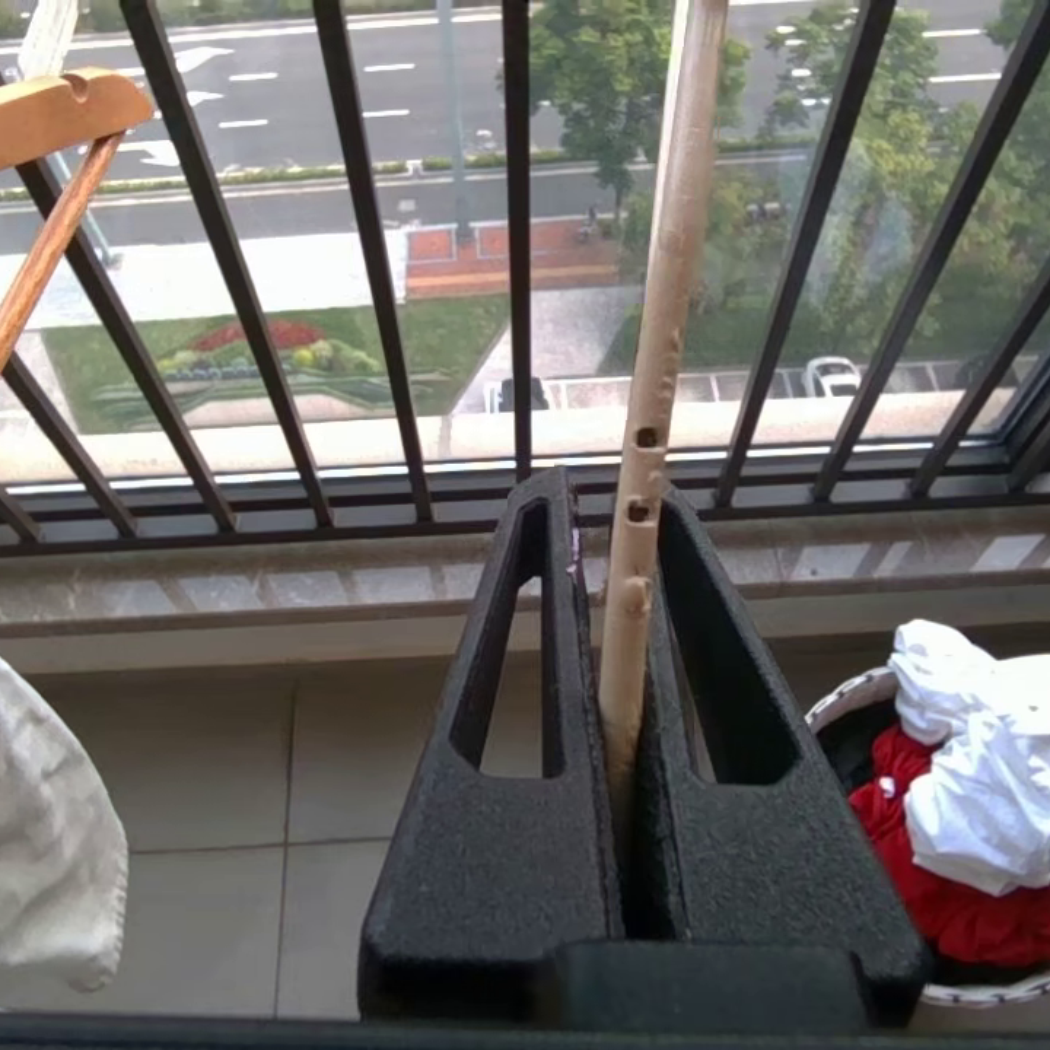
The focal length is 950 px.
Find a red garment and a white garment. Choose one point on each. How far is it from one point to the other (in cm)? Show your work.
Red garment: at (1028, 928), depth ≈ 98.8 cm
White garment: at (996, 796), depth ≈ 96.5 cm
Gap across the image ≈ 15.3 cm
Depth gap = 98.8 - 96.5 = 2.3 cm
Straight-line distance = sqrt(gap across the image^2 + depth gap^2) = sqrt(15.3^2 + 2.3^2) = 15.5 cm
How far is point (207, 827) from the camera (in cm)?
142.2
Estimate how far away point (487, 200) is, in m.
0.835
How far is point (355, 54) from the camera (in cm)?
70.4
